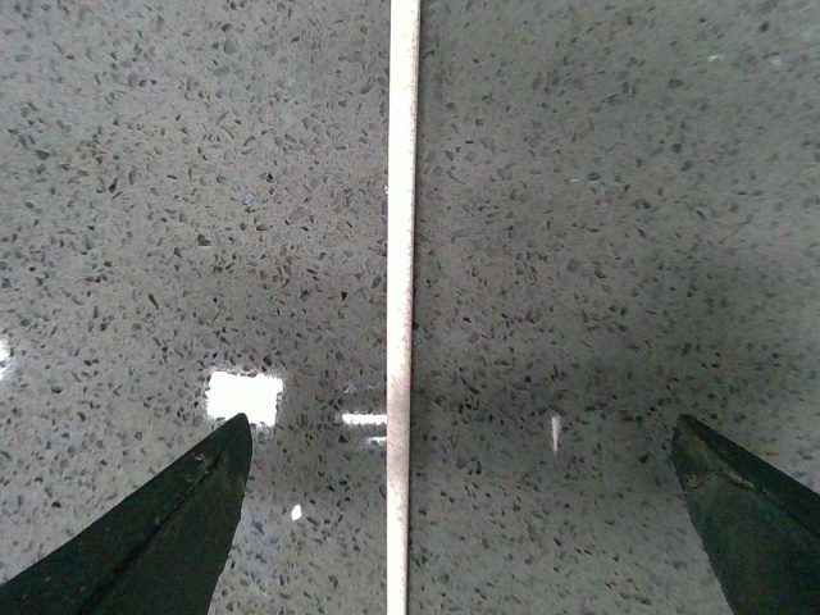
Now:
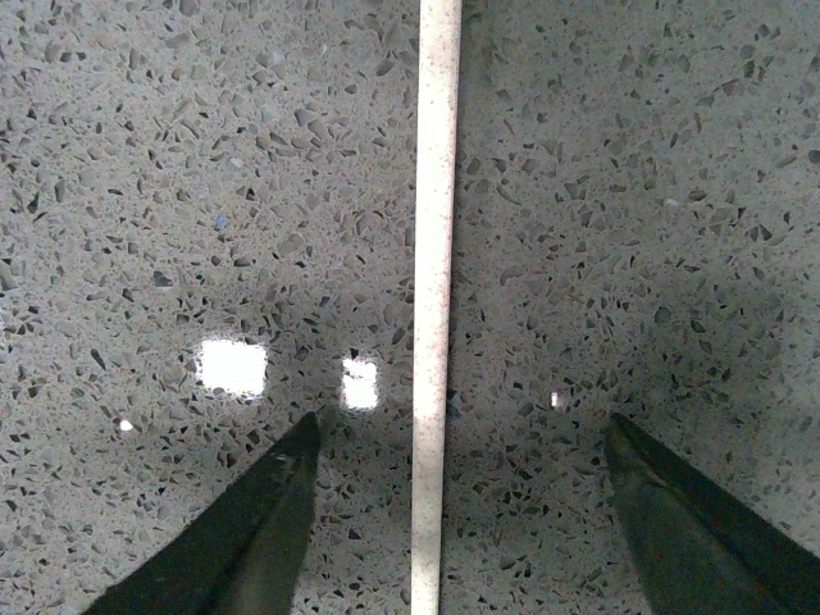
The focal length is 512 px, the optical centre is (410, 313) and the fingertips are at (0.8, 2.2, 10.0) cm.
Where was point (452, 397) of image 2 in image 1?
[417, 328]
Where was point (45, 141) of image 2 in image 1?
[124, 141]
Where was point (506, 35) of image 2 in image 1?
[452, 65]
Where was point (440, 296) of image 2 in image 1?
[405, 248]
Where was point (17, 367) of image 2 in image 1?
[93, 307]
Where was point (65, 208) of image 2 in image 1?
[136, 189]
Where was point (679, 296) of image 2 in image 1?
[584, 251]
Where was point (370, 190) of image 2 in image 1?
[356, 174]
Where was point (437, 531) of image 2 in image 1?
[406, 438]
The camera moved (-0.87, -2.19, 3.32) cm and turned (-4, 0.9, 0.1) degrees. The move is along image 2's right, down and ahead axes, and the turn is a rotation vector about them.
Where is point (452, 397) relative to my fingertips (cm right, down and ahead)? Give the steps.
In image 1: (417, 328)
Lens distortion: small
With the camera's turn undone = (417, 328) rotated by (4, -0.9, -0.1) degrees = (409, 292)
Disparity in y = 292 − 397 = -105 px
Pixels from centre = 292 − 313 = -21 px
Depth = (focal length × move down − pixels from centre × move ahead) ÷ disparity = (512 × (-2.19) − (-21) × 3.32) ÷ (-105) = (-1121.28 − (-69.72)) ÷ (-105) = -1051.56 ÷ (-105) = 10.0 cm
Right of the camera = (x − centre x) × depth ÷ focal length = (452 − 410) × 10.0 ÷ 512 = 0.8 cm
Down from the camera = (y − centre y) × depth ÷ focal length = (397 − 313) × 10.0 ÷ 512 = 1.6 cm
From the fingertips = (right, down, depth) − fingertips = (0.8, 1.6, 10.0) − (0.8, 2.2, 10.0) = (0.0, -0.6, 0.0) cm
Between the fingers? yes
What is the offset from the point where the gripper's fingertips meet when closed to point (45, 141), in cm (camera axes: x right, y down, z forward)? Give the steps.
In image 1: (124, 141)
Lens distortion: small
With the camera's turn undone = (124, 141) rotated by (4, -0.9, -0.1) degrees = (105, 99)
Disparity in x = 105 − 45 = 60 px
Pixels from centre = 105 − 410 = -305 px
Depth = (focal length × move right − pixels from centre × move ahead) ÷ disparity = (512 × (-0.87) − (-305) × 3.32) ÷ 60 = (-445.44 − (-1012.6)) ÷ 60 = 567.16 ÷ 60 = 9.5 cm
Right of the camera = (x − centre x) × depth ÷ focal length = (45 − 410) × 9.5 ÷ 512 = -6.8 cm
Down from the camera = (y − centre y) × depth ÷ focal length = (141 − 313) × 9.5 ÷ 512 = -3.2 cm
From the fingertips = (right, down, depth) − fingertips = (-6.8, -3.2, 9.5) − (0.8, 2.2, 10.0) = (-7.6, -5.4, -0.5) cm
Between the fingers? no
